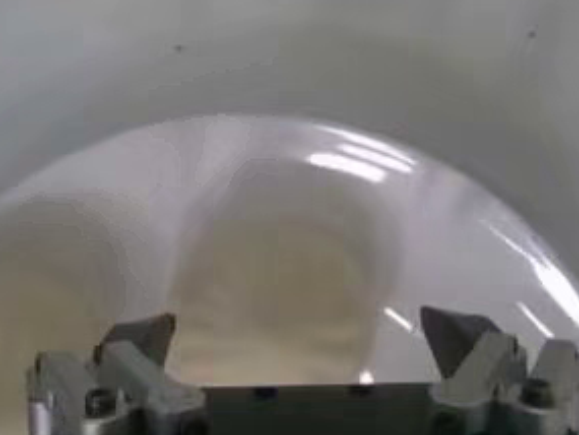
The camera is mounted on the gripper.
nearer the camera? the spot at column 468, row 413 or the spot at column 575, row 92 spot at column 468, row 413
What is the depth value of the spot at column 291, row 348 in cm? 27.1
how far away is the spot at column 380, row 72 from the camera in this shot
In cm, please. 28.7
